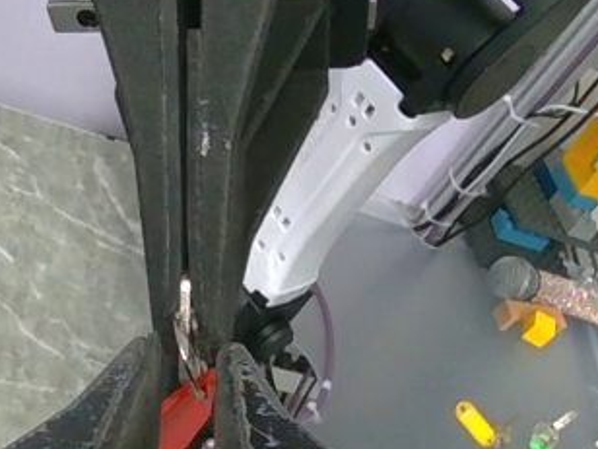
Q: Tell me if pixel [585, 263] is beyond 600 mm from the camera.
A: yes
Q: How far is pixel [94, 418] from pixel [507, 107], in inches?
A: 32.6
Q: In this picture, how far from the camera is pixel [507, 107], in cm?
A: 88.2
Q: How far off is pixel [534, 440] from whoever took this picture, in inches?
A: 33.6
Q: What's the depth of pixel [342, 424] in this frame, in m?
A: 0.763
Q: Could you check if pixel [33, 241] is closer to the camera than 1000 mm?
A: yes
